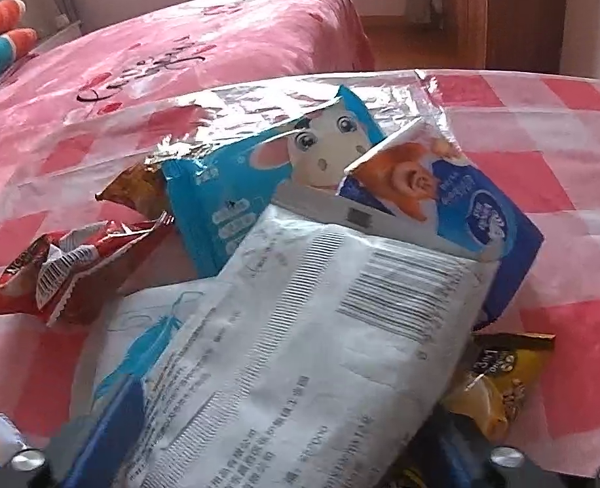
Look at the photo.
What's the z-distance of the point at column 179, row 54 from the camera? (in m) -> 0.769
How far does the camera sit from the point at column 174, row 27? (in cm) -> 103.4
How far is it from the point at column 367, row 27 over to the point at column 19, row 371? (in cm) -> 251.2
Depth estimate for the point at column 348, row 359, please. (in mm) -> 91
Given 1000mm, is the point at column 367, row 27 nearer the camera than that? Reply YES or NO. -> NO
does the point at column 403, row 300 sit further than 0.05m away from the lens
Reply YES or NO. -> YES
